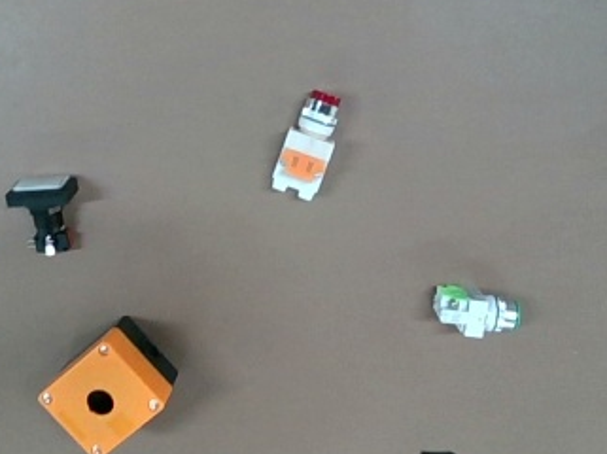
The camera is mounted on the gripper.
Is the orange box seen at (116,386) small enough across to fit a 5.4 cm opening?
No
